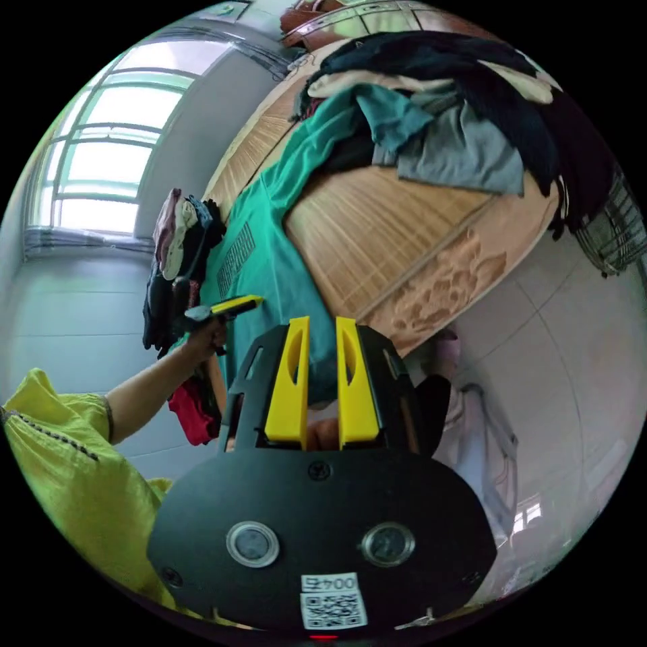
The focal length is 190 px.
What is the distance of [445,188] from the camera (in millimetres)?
191

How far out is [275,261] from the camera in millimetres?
388

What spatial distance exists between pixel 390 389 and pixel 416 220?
254mm

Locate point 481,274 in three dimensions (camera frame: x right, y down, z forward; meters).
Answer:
(0.241, -0.083, 0.227)

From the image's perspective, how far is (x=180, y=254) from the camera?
0.575m

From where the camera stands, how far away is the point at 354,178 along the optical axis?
287 millimetres

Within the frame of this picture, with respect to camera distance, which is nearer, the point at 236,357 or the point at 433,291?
the point at 433,291

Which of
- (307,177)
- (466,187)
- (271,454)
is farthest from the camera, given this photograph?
(307,177)

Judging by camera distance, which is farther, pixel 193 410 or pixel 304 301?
pixel 193 410

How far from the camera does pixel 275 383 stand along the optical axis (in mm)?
76

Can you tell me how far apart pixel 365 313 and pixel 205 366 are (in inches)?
31.94

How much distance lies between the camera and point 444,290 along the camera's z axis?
0.243m

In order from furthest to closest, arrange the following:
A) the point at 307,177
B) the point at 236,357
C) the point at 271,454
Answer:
the point at 236,357 → the point at 307,177 → the point at 271,454

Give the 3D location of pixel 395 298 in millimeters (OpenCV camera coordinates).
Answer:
(100, -42, 258)

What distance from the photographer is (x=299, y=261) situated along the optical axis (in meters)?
0.358

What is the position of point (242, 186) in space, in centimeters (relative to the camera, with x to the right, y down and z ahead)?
(-33.1, -55.6, 57.2)

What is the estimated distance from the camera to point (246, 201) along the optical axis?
0.518m

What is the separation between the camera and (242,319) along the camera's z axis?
1.649 ft

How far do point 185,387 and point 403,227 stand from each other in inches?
36.98

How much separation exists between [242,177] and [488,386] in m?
1.289

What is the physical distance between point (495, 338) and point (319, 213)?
0.740 metres

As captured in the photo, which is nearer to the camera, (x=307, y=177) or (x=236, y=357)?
(x=307, y=177)

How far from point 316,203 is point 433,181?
23.5 centimetres
